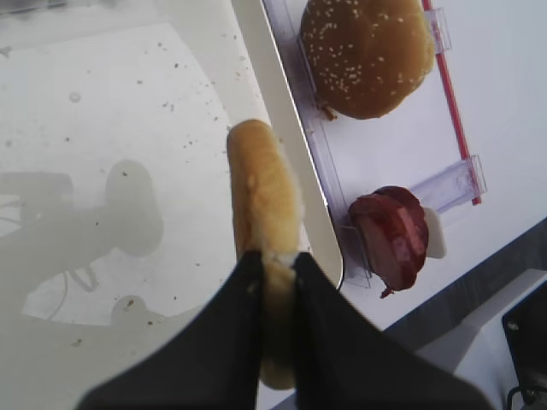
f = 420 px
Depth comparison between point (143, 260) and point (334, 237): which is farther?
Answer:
point (334, 237)
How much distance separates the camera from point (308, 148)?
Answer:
roughly 0.285 metres
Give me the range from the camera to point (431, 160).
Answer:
roughly 0.376 metres
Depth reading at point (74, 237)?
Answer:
roughly 0.238 metres
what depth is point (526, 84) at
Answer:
roughly 0.439 metres
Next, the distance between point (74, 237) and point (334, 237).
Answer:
roughly 0.166 metres
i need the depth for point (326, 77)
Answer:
roughly 0.265 metres
